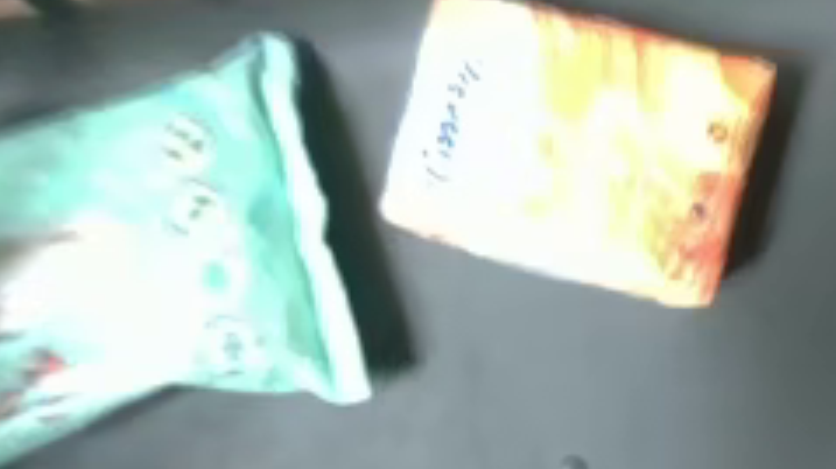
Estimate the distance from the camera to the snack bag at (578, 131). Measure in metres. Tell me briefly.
0.238 metres or so.
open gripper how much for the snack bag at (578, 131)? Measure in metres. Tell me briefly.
About 0.071 metres.
